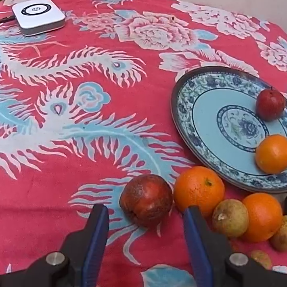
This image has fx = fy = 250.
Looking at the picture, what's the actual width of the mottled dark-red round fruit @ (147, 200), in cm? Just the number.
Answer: 3.1
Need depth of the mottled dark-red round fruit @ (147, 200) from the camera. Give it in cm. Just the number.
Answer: 13.6
